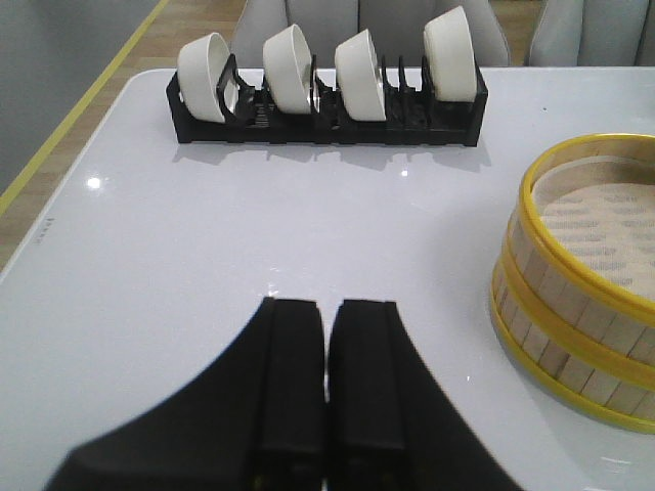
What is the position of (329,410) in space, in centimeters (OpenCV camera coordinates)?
(0.0, 3.3, 8.8)

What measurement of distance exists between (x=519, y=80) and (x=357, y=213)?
1.347 feet

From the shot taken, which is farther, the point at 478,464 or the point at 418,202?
the point at 418,202

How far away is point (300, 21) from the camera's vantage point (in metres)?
0.914

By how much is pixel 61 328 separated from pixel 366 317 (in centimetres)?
44.3

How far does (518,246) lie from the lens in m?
0.403

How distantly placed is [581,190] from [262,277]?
12.08 inches

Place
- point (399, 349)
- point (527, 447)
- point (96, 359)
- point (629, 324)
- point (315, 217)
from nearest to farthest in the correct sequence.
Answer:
1. point (399, 349)
2. point (629, 324)
3. point (527, 447)
4. point (96, 359)
5. point (315, 217)

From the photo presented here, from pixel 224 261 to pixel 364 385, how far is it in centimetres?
45.0

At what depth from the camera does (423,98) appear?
0.717 metres

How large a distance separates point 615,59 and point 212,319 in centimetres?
91.2

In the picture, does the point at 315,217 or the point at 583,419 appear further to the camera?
the point at 315,217

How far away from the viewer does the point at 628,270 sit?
0.383 m

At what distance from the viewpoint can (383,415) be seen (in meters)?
0.079

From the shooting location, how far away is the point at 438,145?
0.673 m

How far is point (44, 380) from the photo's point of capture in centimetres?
42.5

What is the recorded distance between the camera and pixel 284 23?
0.900m

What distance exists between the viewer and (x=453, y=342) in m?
0.447

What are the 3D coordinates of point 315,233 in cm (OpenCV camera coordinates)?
(-1.4, 1.2, 55.0)

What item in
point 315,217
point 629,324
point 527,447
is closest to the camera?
point 629,324

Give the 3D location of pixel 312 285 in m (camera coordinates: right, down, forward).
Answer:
(-0.016, 0.062, 0.494)

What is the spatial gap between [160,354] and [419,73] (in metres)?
0.598

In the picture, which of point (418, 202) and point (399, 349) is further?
point (418, 202)
